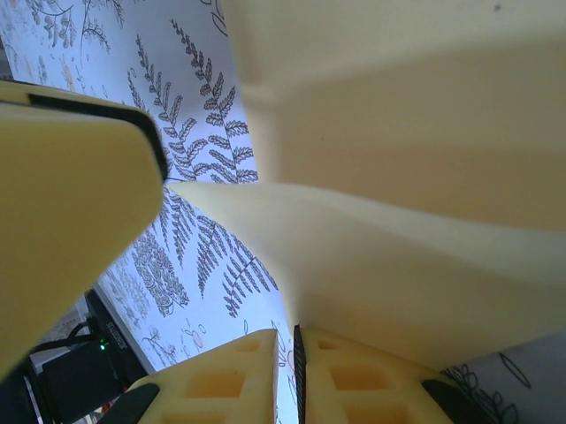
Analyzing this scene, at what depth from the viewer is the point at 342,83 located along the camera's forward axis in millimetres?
63

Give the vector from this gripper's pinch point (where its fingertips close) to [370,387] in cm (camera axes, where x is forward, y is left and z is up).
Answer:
(-2.2, -1.6, -0.1)

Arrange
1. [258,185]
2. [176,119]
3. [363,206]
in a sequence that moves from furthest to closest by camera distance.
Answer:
[176,119] → [258,185] → [363,206]

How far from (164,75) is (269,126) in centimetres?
5.4

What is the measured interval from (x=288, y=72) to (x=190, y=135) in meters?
0.052

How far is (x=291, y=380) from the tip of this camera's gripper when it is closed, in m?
0.025

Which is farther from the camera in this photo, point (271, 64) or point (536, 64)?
point (271, 64)

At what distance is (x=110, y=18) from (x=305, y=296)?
0.130 metres

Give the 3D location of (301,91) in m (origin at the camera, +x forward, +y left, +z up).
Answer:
(0.071, -0.003, 0.025)

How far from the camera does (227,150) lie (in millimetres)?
98

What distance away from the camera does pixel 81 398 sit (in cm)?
31.3

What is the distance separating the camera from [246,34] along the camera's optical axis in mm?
78

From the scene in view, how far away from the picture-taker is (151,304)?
0.216 meters

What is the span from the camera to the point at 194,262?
0.465 feet

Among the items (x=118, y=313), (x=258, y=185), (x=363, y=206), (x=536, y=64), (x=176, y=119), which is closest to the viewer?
(x=536, y=64)

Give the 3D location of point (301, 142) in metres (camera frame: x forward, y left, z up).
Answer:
(0.075, -0.003, 0.015)

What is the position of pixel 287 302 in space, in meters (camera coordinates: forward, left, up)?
(0.096, -0.001, -0.025)

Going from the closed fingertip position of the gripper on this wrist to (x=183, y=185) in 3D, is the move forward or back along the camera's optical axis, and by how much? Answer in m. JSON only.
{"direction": "forward", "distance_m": 0.033}

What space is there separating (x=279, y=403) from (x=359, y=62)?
0.112 m

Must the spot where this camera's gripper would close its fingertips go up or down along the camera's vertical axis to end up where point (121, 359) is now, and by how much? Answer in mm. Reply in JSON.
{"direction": "down", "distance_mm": 105}

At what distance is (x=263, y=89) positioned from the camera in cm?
7.9

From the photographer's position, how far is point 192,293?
0.154 meters

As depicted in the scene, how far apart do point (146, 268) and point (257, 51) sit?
15.9 cm

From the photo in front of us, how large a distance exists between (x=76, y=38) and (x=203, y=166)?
126 mm

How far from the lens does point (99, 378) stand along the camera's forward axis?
1.063 ft

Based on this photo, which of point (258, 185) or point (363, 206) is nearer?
point (363, 206)

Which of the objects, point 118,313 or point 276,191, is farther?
point 118,313
